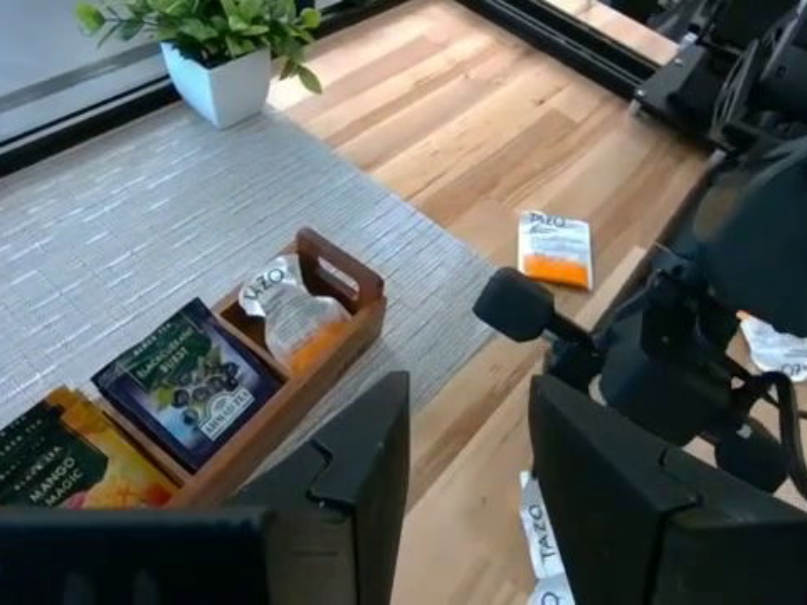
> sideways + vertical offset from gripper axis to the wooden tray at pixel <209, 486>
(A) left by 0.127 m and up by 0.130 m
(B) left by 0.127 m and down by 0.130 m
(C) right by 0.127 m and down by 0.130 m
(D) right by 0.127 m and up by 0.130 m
(B)
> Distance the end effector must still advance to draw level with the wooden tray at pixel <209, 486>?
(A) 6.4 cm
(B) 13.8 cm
(B)
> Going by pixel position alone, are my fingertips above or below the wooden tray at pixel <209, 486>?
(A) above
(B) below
(A)
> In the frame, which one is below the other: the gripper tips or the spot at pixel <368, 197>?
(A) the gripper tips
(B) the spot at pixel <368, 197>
(A)
